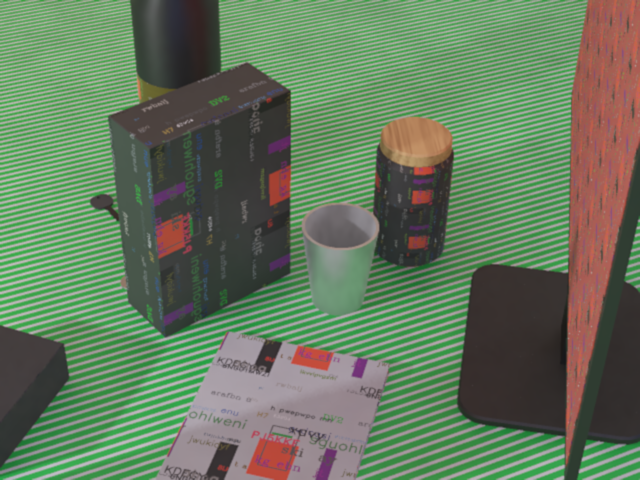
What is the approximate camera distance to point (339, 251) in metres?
1.087

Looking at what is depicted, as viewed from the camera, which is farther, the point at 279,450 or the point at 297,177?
the point at 297,177

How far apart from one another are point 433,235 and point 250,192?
205 millimetres

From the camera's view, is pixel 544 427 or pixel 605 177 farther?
pixel 544 427

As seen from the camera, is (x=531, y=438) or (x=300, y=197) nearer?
(x=531, y=438)

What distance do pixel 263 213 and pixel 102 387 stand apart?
222 mm

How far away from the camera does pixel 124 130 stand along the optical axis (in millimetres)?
1009

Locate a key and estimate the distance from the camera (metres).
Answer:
(104, 204), 1.281 metres

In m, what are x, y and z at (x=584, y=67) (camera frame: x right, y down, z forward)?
(0.251, -0.164, 1.113)

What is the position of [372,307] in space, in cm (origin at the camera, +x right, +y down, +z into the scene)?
(5.2, 6.7, 116.1)

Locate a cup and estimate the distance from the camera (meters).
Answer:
(339,266), 1.101 meters

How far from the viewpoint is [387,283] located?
3.905ft

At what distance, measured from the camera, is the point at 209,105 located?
103.9 centimetres

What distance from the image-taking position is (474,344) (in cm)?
110.8

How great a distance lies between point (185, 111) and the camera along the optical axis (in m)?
1.031

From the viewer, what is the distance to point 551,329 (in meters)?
1.126

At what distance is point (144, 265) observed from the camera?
3.577 feet

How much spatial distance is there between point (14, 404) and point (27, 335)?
8.5 centimetres

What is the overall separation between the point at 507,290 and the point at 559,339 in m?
0.081
